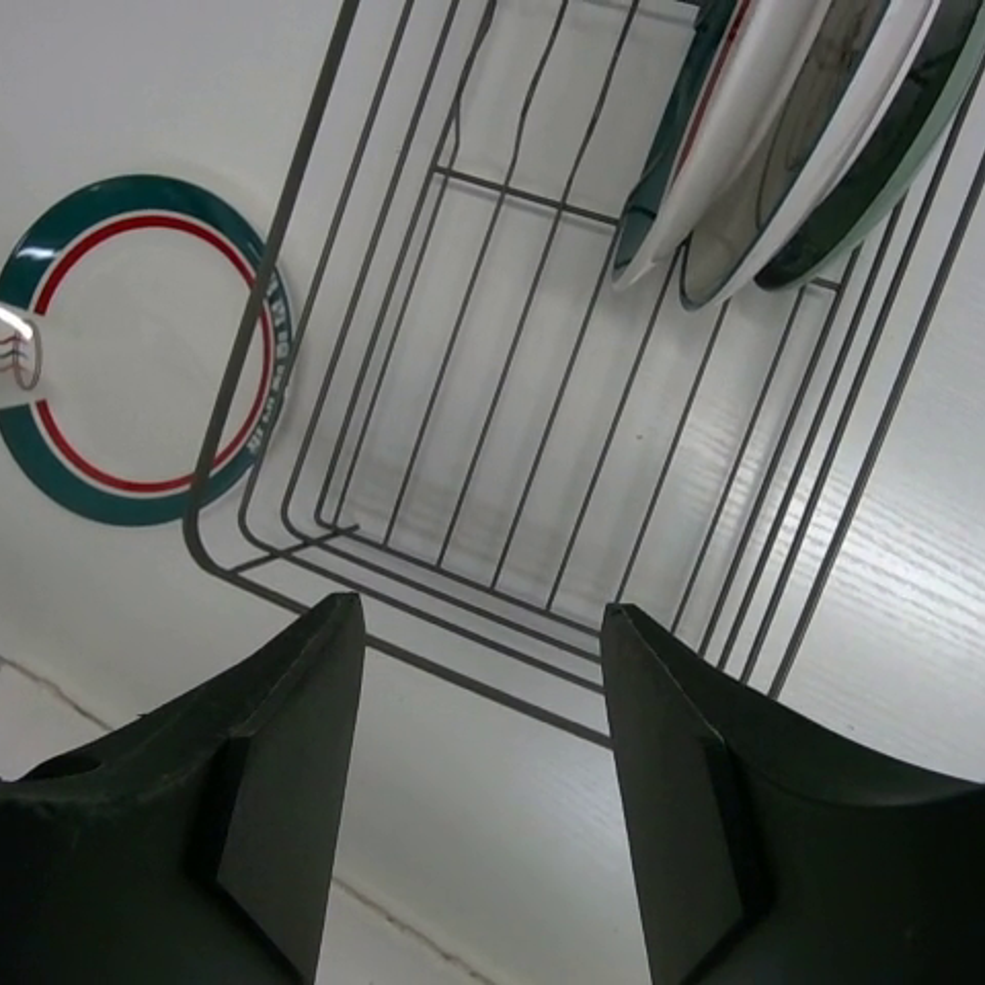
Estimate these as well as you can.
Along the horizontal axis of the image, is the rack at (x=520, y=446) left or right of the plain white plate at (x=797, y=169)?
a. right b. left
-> b
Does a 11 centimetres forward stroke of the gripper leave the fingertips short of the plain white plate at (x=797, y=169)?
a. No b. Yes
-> b
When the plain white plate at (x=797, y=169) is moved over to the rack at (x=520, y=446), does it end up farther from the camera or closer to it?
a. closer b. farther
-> b
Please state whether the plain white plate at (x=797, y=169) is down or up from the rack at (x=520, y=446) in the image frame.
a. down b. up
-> b
